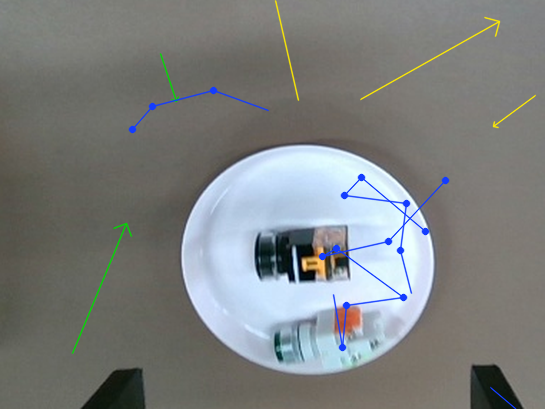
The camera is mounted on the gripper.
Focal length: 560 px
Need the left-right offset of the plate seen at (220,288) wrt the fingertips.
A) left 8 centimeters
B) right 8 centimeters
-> A)
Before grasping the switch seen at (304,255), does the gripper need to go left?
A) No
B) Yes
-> B)
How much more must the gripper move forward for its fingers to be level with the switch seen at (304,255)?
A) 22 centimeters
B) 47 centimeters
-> A)
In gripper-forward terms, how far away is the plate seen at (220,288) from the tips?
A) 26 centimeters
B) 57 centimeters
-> A)
